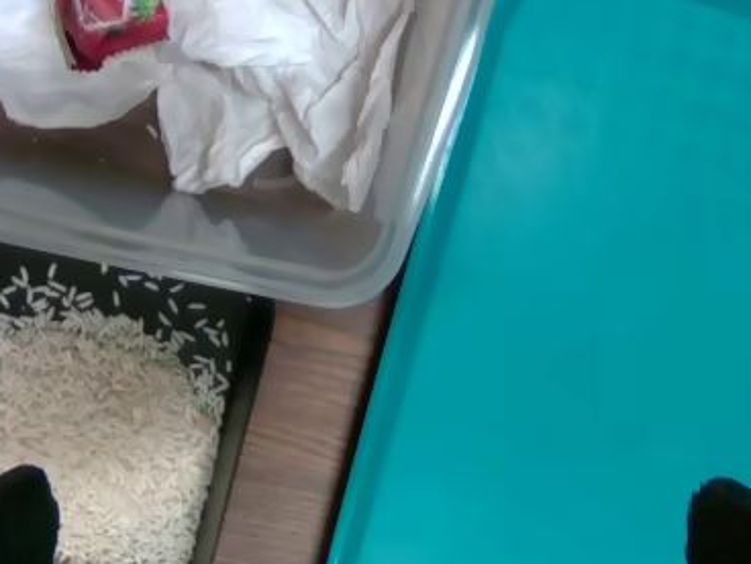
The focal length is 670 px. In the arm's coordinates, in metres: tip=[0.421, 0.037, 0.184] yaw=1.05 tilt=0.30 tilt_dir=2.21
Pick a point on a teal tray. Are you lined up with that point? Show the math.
Teal tray: at (715, 291)
Spot straight below the gripper: (318, 271)
Offset right in the picture ≈ 0.179 m
Offset up in the picture ≈ -0.011 m
Picture right, in the arm's axes = (cos(yaw), sin(yaw)) = (cos(1.05), sin(1.05)) = (0.498, 0.867)
Picture up, in the arm's axes = (-sin(yaw), cos(yaw)) = (-0.867, 0.498)
Move = offset right · picture right + offset up · picture up = 0.179 · (0.498, 0.867) + (-0.011) · (-0.867, 0.498) = (0.099, 0.150) m
Goal = tip + move = (0.421, 0.037) + (0.099, 0.150) = (0.520, 0.187) m
Length of the move = √(0.099² + 0.150²) = 0.180 m
Lined up (within 0.02 m)? 0.180 ≥ 0.02, so no
